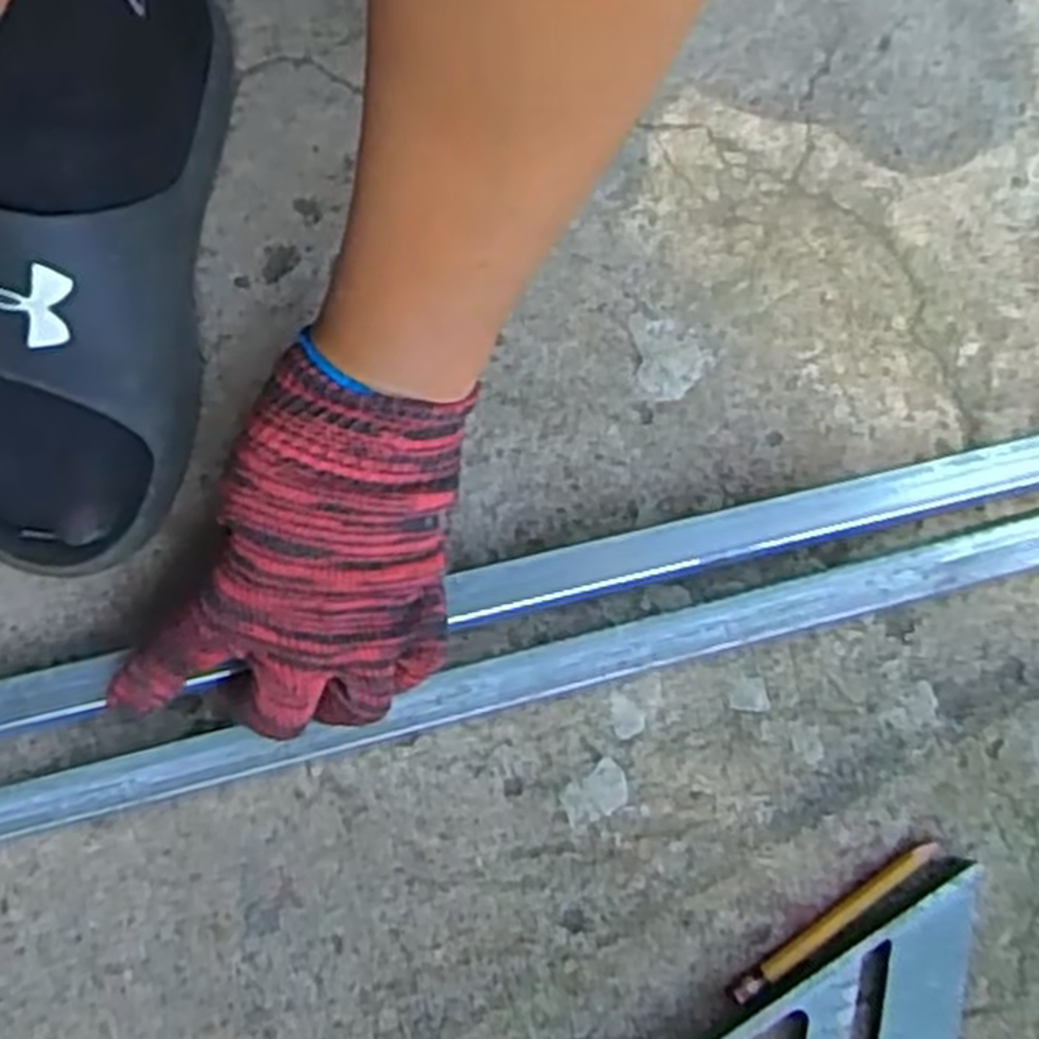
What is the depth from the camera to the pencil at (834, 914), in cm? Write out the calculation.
Opposite edges: (733, 999), (936, 841)
True size across the view ~ 9.8 cm
Size in pixels = sqrt((936 - 733)**2 + (999 - 841)**2) = 257 px
Focal length ~ 1090 px
Depth = focal length * true size / size in pixels = 1090 * 9.8 / 257 = 41.6 cm
